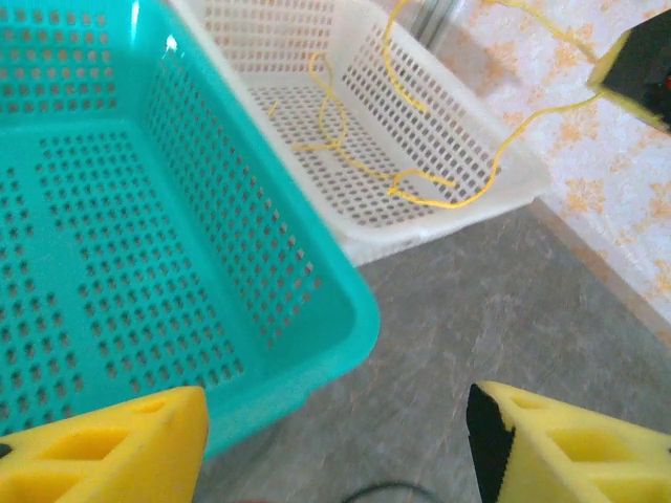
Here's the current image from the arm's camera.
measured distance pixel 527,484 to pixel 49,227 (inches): 13.1
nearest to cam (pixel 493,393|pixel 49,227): pixel 493,393
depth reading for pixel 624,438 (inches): 2.6
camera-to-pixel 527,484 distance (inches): 2.6
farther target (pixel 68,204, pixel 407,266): pixel 407,266
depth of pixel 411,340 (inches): 13.7
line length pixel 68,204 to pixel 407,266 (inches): 11.5
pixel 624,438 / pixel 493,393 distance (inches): 0.9
